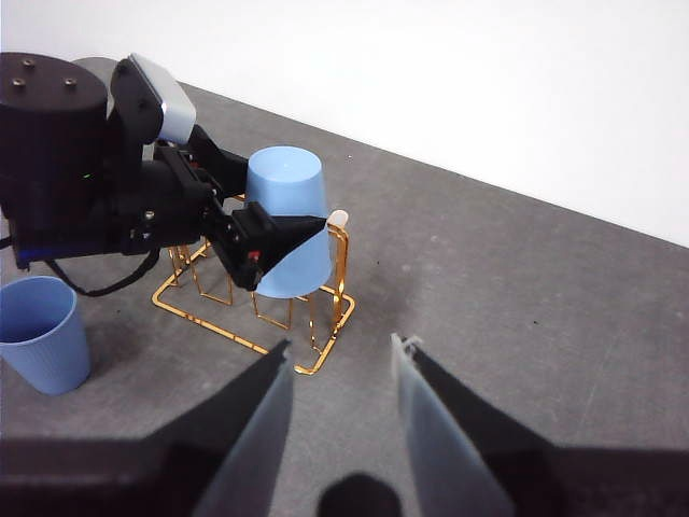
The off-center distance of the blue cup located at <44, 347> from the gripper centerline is 27.6 cm left.
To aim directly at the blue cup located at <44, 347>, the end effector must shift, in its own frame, down.
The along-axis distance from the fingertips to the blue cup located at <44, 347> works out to 26.4 cm.
